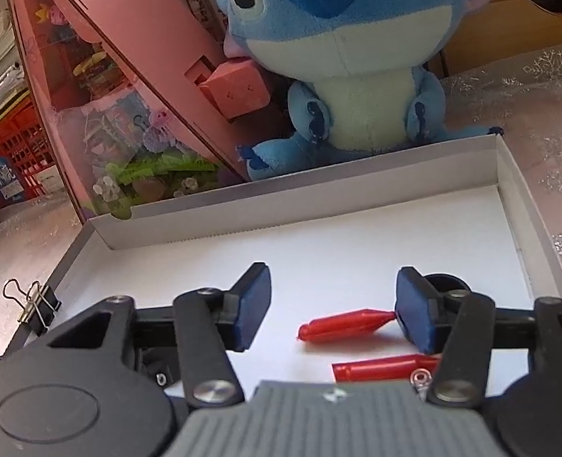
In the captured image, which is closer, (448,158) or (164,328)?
(164,328)

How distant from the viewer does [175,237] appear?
284 millimetres

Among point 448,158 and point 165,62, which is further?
point 165,62

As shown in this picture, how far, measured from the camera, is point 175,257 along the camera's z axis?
278 millimetres

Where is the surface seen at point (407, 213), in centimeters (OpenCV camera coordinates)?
(6.9, -0.8, 22.0)

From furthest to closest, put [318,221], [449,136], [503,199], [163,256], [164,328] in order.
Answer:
1. [163,256]
2. [318,221]
3. [449,136]
4. [503,199]
5. [164,328]

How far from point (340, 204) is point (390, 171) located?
1.41 inches

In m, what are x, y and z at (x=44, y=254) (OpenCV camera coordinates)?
(-0.244, 0.034, 0.374)

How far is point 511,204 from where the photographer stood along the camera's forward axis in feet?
0.595

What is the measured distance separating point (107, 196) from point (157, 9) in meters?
0.154

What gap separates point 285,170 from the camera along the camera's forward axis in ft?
0.813

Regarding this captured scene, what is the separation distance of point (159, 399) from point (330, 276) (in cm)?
15.9

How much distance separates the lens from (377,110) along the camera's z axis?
0.727 ft

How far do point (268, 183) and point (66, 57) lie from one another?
0.602 ft

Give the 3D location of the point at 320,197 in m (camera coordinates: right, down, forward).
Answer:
(0.023, -0.018, 0.237)

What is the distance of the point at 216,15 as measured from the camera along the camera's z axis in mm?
313

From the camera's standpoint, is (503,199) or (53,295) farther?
(53,295)

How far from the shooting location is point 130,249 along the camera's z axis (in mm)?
304

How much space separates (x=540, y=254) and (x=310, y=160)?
14.7 centimetres

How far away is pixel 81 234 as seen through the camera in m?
0.298

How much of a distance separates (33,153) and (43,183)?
0.045 meters

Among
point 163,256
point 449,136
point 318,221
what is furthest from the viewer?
point 163,256

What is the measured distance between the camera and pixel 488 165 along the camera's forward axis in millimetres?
200
